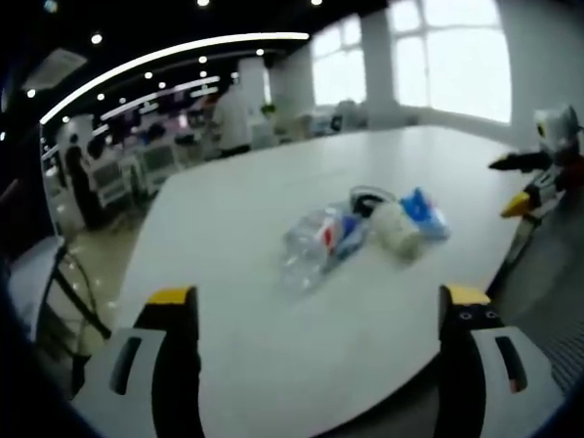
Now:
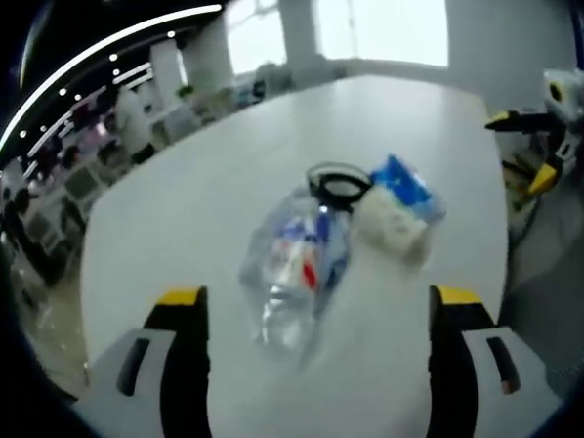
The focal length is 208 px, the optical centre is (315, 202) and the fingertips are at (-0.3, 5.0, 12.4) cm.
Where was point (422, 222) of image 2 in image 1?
[416, 229]
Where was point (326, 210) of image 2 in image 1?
[356, 216]
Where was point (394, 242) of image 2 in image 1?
[392, 240]
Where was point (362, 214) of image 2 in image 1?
[376, 218]
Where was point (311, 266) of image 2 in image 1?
[330, 231]
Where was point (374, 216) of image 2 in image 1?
[383, 220]
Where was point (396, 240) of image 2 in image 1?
[394, 238]
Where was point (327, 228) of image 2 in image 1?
[353, 227]
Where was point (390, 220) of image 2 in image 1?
[393, 223]
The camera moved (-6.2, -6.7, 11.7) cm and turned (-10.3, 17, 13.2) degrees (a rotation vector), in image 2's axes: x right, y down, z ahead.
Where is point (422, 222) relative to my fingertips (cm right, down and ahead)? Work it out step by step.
Match in image 1: (416, 229)
Lens distortion: small
Corrected for the turn = (416, 229) rotated by (10.3, -17, -13.2) degrees = (347, 176)
Disparity in x = 347 - 422 = -75 px
Pixels from centre = 347 - 315 = 32 px
Depth = (focal length · move right - pixels from centre · move ahead) / disparity = (208 · (-6.2) - 32 · 11.7) / (-75) = (-1289.6 - 374.4) / (-75) = -1664 / (-75) = 22.2 cm
Right of the camera ≈ 12.7 cm
Down from the camera ≈ 2.4 cm
From the fingertips = (right, down, depth) - fingertips = (12.7, 2.4, 22.2) - (-0.3, 5.0, 12.4) = (13.0, -2.6, 9.8) cm
Between the fingers? no
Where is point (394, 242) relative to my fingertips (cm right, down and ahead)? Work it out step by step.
Match in image 1: (392, 240)
Lens distortion: small
Corrected for the turn = (392, 240) rotated by (10.3, -17, -13.2) degrees = (329, 191)
Disparity in x = 329 - 394 = -65 px
Pixels from centre = 329 - 315 = 14 px
Depth = (focal length · move right - pixels from centre · move ahead) / disparity = (208 · (-6.2) - 14 · 11.7) / (-65) = (-1289.6 - 163.8) / (-65) = -1453.4 / (-65) = 22.4 cm
Right of the camera ≈ 9.0 cm
Down from the camera ≈ 4.6 cm
From the fingertips = (right, down, depth) - fingertips = (9.0, 4.6, 22.4) - (-0.3, 5.0, 12.4) = (9.3, -0.4, 10.0) cm
Between the fingers? no
